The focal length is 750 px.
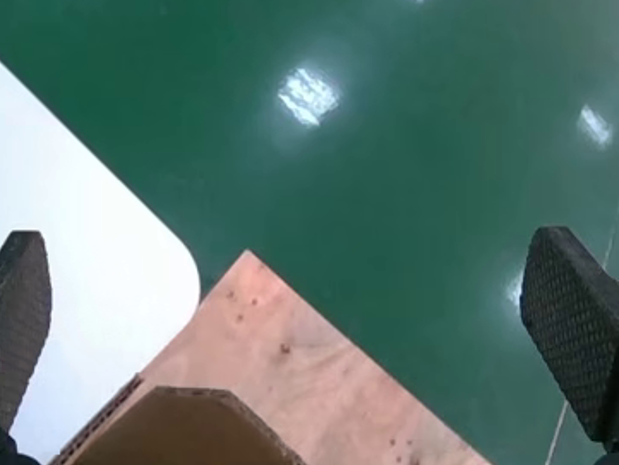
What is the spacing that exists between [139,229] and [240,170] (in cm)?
10.6

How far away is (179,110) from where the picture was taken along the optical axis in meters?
0.592

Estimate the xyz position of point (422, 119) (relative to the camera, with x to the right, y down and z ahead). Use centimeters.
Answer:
(10.5, -10.7, 71.5)

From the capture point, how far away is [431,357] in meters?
0.604

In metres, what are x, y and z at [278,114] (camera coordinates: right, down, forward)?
(-0.028, -0.101, 0.638)

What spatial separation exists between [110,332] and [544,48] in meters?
0.595

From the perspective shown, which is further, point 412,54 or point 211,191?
point 412,54

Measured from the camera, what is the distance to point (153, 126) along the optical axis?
0.577 m

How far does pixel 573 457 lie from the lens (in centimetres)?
62.6

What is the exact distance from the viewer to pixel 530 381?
638mm

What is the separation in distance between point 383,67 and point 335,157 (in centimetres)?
12.9

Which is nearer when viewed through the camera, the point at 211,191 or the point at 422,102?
the point at 211,191

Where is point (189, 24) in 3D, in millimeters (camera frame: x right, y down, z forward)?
(-104, -179, 635)

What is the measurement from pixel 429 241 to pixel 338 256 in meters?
0.094

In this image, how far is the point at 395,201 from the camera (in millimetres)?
655

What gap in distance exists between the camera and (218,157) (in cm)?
59.2

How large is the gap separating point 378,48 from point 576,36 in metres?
0.292

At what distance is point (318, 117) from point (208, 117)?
0.343ft

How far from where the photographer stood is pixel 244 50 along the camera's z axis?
651 millimetres

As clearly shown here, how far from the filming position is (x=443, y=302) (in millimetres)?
631

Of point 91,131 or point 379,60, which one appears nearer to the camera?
point 91,131
